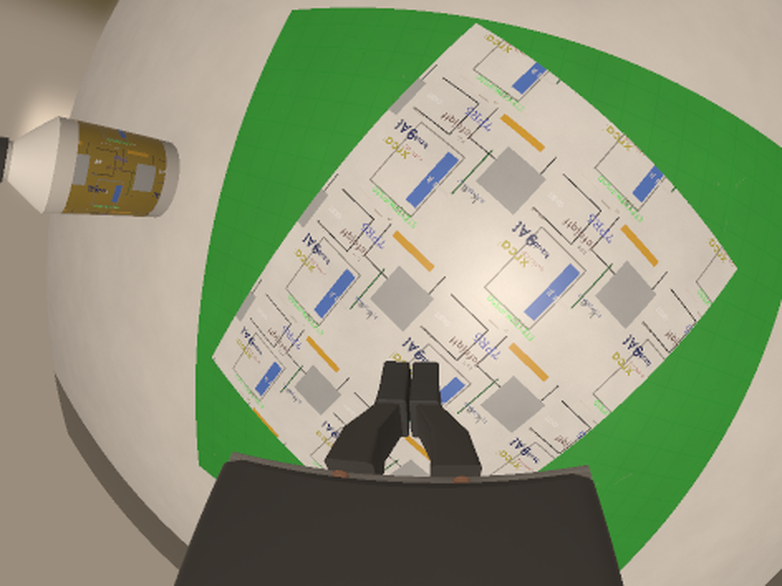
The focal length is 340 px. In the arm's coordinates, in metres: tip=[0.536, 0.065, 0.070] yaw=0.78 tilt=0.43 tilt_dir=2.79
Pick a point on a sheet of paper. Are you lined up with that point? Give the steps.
Sheet of paper: pixel (476, 270)
Where the gripper would land: (434, 349)
Error right in the picture ≈ 0.022 m
Error up in the picture ≈ 0.043 m
Picture right, in the arm's axes = (cos(yaw), sin(yaw)) = (cos(0.78), sin(0.78)) = (0.711, 0.703)
Picture up, in the arm's axes = (-sin(yaw), cos(yaw)) = (-0.703, 0.711)
Move = error right × picture right + error up × picture up = 0.022 × (0.711, 0.703) + 0.043 × (-0.703, 0.711) = (-0.015, 0.046) m
New position = tip + move = (0.536, 0.065) + (-0.015, 0.046) = (0.521, 0.111) m
Length of the move = √((-0.015)² + 0.046²) = 0.048 m
Lined up (within 0.02 m)? 0.048 ≥ 0.02, so no
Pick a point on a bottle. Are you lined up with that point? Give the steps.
Bottle: pixel (91, 169)
Where the gripper would land: (434, 349)
Error right in the picture ≈ -0.219 m
Error up in the picture ≈ 0.113 m
Picture right, in the arm's axes = (cos(yaw), sin(yaw)) = (cos(0.78), sin(0.78)) = (0.711, 0.703)
Picture up, in the arm's axes = (-sin(yaw), cos(yaw)) = (-0.703, 0.711)
Move = error right × picture right + error up × picture up = -0.219 × (0.711, 0.703) + 0.113 × (-0.703, 0.711) = (-0.235, -0.074) m
New position = tip + move = (0.536, 0.065) + (-0.235, -0.074) = (0.301, -0.009) m
Length of the move = √((-0.235)² + (-0.074)²) = 0.246 m
Lined up (within 0.02 m)? 0.246 ≥ 0.02, so no
